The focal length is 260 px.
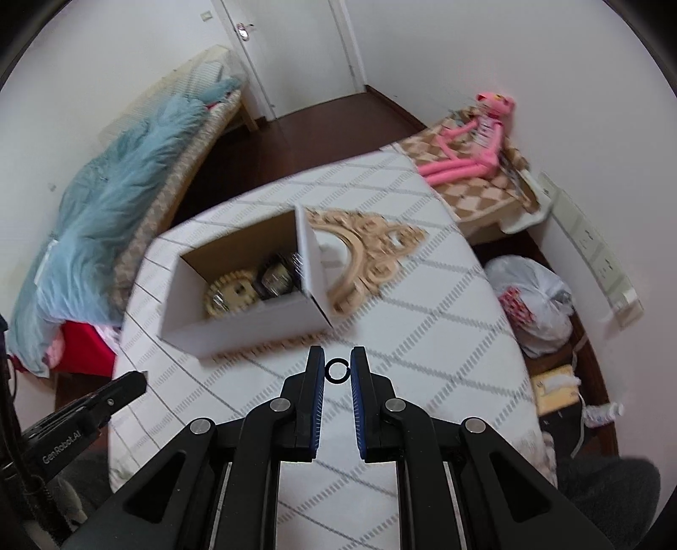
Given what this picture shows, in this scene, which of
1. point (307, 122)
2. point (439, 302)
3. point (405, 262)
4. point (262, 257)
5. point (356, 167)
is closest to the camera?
point (439, 302)

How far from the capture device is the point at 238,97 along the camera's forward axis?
4.647ft

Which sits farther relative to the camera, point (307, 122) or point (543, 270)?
point (307, 122)

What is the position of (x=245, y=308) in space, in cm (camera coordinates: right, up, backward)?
(-11.0, -2.5, -30.2)

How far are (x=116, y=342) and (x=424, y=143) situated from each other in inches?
42.15

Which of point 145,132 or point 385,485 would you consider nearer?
point 385,485

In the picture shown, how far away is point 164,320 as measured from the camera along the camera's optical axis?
0.244 metres

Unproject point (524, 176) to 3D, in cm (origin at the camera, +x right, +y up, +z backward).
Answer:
(52.3, 30.8, -53.6)

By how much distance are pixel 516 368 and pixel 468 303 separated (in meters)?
0.082

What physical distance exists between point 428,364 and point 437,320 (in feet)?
0.149

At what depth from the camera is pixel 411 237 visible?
0.987ft

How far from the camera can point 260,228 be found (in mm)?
290

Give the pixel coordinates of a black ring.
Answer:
[337, 371]

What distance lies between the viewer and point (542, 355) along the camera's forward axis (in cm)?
52.2

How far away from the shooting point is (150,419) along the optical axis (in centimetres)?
25.1

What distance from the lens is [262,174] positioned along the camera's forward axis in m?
1.405

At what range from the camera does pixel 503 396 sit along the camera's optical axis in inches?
7.13

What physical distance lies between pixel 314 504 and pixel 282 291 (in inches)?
8.84
